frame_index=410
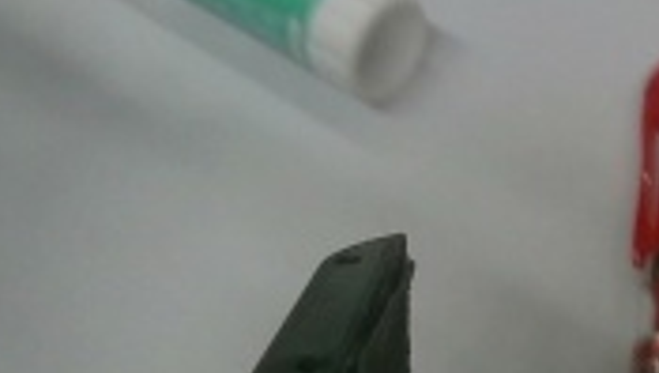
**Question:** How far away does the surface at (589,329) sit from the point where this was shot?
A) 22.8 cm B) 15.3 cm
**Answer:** B

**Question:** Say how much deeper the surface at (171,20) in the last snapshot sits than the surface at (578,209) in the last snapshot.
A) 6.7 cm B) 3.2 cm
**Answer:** A

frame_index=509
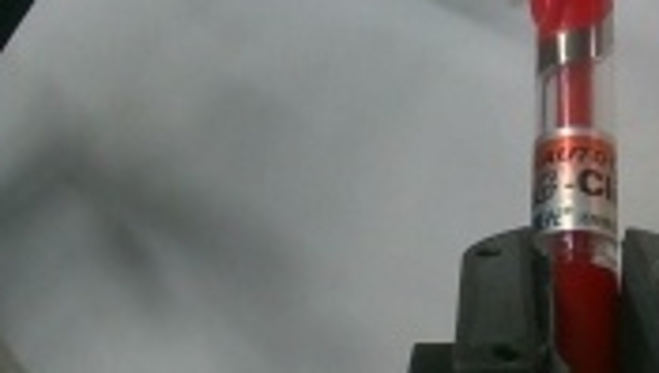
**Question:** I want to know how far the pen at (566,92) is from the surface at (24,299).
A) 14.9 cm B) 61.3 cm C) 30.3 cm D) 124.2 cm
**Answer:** C

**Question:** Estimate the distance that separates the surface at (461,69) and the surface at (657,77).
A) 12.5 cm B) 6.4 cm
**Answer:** B

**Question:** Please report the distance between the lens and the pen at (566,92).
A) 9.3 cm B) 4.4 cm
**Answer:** A

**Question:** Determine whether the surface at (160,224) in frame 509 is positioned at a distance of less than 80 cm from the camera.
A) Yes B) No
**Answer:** A

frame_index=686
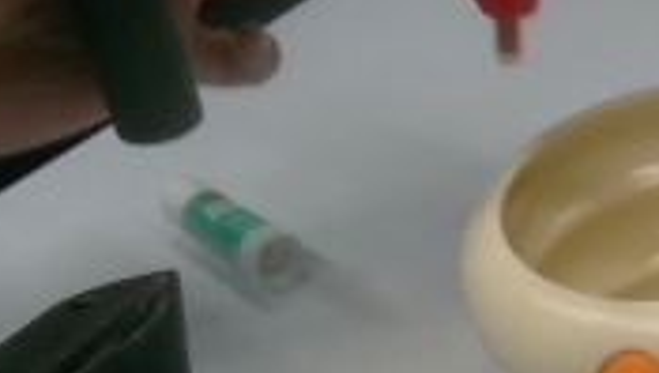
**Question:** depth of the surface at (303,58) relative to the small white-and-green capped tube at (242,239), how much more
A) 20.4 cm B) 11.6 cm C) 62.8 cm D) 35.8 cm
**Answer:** A

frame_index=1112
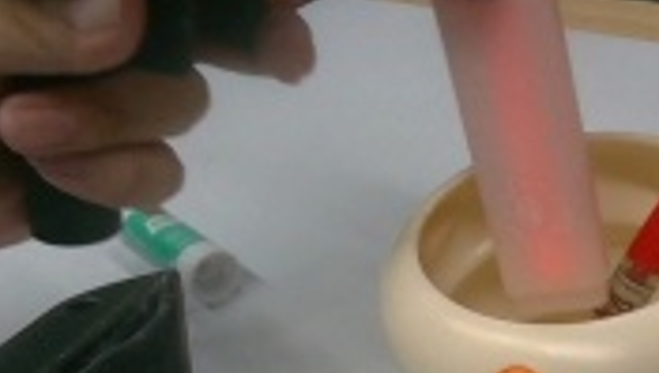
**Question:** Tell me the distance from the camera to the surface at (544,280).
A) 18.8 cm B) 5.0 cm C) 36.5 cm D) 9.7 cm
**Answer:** A

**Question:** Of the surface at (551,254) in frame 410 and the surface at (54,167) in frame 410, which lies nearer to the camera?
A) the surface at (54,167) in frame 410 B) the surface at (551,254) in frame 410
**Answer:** B

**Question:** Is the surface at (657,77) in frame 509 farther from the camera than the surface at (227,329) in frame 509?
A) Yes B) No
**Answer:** B

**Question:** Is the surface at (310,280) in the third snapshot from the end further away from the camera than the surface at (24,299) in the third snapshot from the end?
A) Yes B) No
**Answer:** B

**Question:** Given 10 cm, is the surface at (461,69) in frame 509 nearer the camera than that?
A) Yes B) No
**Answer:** B

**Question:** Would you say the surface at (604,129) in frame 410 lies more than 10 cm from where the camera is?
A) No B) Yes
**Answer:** B

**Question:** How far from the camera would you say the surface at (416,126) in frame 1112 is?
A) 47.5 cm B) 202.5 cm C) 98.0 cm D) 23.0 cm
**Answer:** A

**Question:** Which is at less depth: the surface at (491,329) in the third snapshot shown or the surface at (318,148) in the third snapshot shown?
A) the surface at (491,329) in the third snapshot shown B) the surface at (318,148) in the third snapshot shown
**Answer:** A

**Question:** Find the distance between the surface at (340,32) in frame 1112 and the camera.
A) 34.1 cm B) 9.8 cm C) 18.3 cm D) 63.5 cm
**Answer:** D

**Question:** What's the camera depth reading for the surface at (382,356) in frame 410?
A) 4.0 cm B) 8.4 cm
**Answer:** B

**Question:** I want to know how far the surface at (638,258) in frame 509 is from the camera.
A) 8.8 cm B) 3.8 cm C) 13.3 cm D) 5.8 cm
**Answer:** A

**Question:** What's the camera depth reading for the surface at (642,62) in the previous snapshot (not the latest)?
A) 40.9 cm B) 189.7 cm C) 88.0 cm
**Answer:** A

